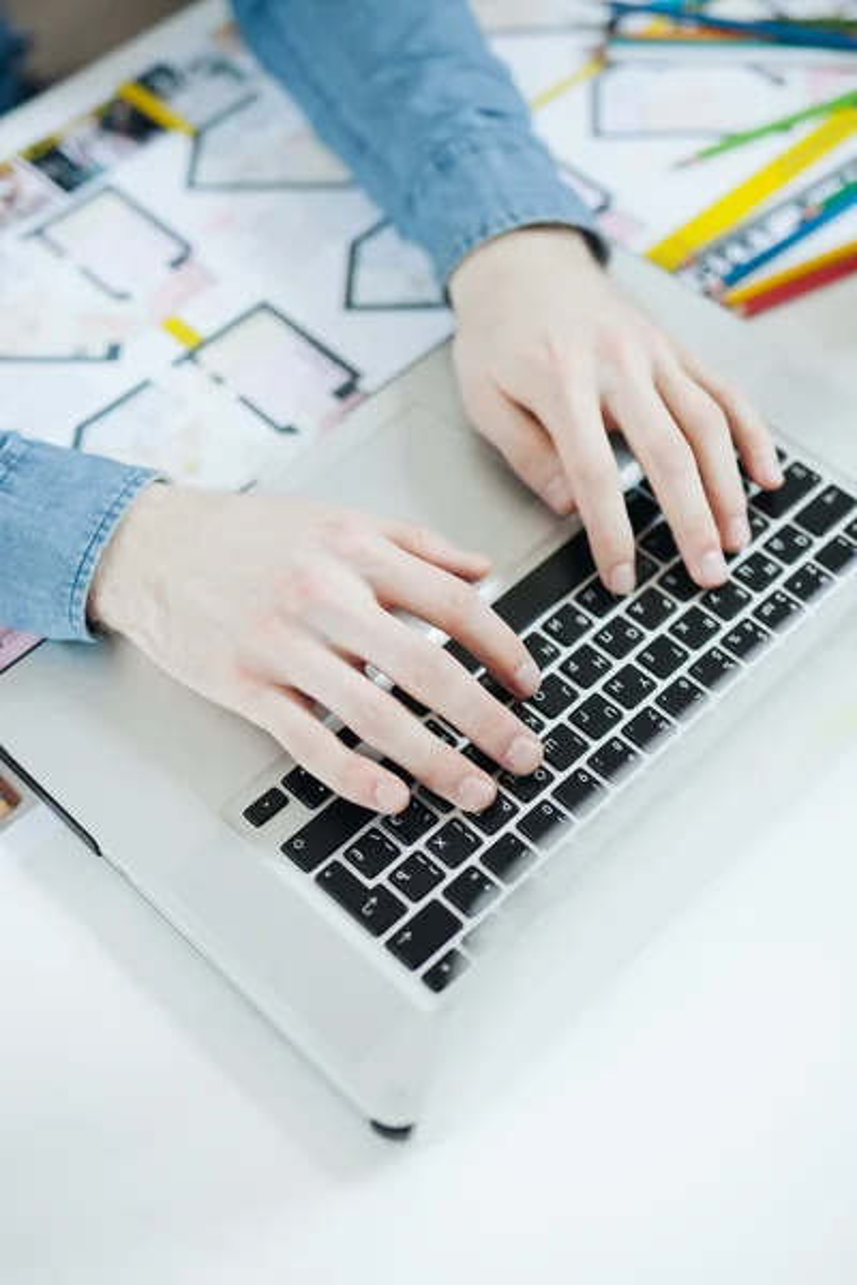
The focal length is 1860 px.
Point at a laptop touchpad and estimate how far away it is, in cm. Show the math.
Position in the image: (438, 485)
Endpoints: (346, 455), (553, 525)
Span in pixels = √((553 − 346)² + (525 − 455)²) = 219 px
True span ≈ 8.6 cm
Depth = focal length × true span / span in pixels = 1860 × 8.6 / 219 = 73.0 cm
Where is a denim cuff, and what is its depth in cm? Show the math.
Position in the image: (491, 195)
Endpoints: (408, 204), (570, 189)
Span in pixels = √((570 − 408)² + (204 − 189)²) = 163 px
True span ≈ 6.9 cm
Depth = focal length × true span / span in pixels = 1860 × 6.9 / 163 = 78.7 cm
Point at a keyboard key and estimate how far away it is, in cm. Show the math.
Position in the image: (547, 583)
Endpoints: (504, 620), (588, 547)
Span in pixels = √((588 − 504)² + (620 − 547)²) = 111 px
True span ≈ 4.1 cm
Depth = focal length × true span / span in pixels = 1860 × 4.1 / 111 = 68.7 cm
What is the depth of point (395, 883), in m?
0.631
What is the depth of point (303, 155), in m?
0.852
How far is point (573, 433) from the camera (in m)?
0.711
